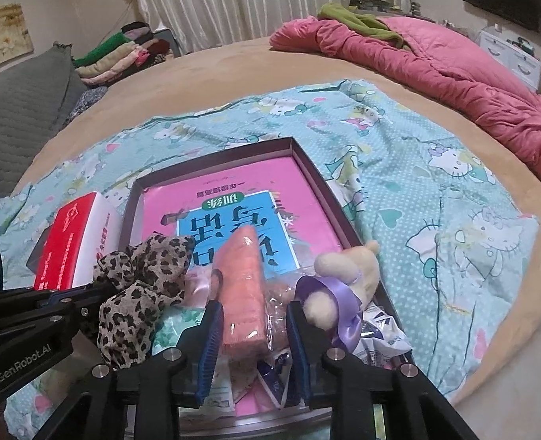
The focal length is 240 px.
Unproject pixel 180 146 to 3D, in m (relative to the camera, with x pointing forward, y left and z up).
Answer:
(0.423, 0.165, 0.141)

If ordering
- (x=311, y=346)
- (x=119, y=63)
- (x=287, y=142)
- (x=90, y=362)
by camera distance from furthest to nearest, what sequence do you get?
(x=119, y=63) > (x=287, y=142) > (x=90, y=362) > (x=311, y=346)

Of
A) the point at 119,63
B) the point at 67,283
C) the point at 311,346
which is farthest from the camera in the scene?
the point at 119,63

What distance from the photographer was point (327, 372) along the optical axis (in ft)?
0.222

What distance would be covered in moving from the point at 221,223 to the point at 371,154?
22.6 centimetres

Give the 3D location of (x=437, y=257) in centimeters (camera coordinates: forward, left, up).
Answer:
(20.4, -17.0, -3.3)

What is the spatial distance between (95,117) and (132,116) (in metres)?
0.356

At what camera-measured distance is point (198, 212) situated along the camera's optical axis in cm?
28.3

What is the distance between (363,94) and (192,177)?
388 millimetres

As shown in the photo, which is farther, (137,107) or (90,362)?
(137,107)

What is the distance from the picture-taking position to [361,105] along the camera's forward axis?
0.422 meters

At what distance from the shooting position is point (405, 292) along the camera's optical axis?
19.0cm

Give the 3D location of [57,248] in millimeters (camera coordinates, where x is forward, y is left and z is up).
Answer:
(169, 206, -22)

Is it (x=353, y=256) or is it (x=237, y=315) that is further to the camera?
(x=353, y=256)

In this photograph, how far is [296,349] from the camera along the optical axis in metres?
0.083

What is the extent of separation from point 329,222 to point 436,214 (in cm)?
13.3

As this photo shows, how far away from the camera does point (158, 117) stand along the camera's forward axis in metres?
0.519

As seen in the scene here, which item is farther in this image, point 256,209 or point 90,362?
point 256,209

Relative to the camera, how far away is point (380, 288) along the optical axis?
0.559 ft

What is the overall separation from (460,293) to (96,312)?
299 mm

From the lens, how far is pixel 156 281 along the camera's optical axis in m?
0.137

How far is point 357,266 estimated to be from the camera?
0.149m

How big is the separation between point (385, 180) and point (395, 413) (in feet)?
0.918
